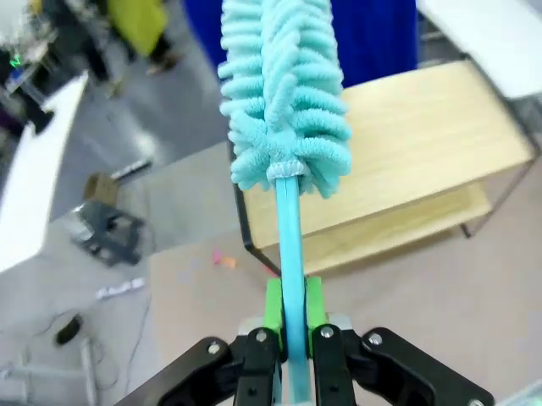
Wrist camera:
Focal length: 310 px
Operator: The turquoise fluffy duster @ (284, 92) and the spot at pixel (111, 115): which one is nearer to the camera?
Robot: The turquoise fluffy duster @ (284, 92)
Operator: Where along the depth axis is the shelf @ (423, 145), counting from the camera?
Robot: Around 0.35 m
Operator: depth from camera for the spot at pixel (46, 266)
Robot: Around 2.13 m
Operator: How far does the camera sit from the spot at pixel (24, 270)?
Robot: Around 2.22 m
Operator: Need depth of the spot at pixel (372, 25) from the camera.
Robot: Around 0.61 m
